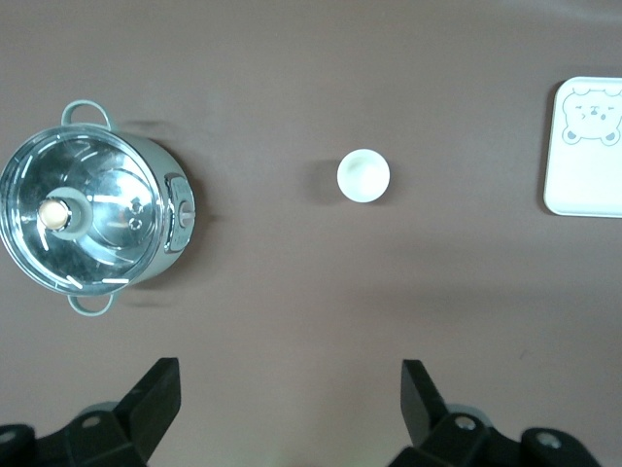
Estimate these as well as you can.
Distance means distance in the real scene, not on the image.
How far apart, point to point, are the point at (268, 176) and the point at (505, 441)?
The vector from the point at (268, 176) to the point at (505, 441) has a length of 22.8 in.
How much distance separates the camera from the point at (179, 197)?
Looking through the camera, the point at (179, 197) is about 22.1 in away.
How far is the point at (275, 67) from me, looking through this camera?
Seen from the camera, the point at (275, 67) lies at a depth of 24.6 in.
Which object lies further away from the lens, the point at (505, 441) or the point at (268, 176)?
Of the point at (505, 441) and the point at (268, 176), the camera is farther from the point at (268, 176).
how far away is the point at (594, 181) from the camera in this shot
The point at (594, 181) is at a depth of 24.4 in.
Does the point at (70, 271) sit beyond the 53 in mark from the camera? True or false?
False
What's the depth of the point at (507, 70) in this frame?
The point at (507, 70) is at a depth of 24.1 in.
